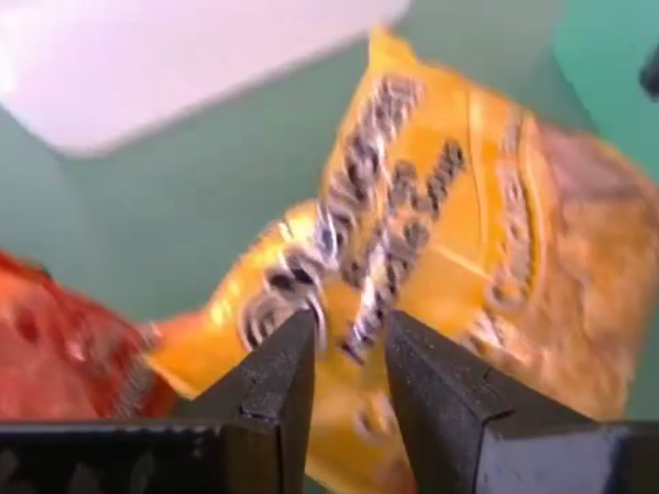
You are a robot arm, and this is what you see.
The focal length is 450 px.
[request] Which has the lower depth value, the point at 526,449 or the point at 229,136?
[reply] The point at 526,449
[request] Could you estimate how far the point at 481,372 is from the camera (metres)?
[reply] Around 0.073 m
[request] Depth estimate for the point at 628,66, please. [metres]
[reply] Around 0.165 m
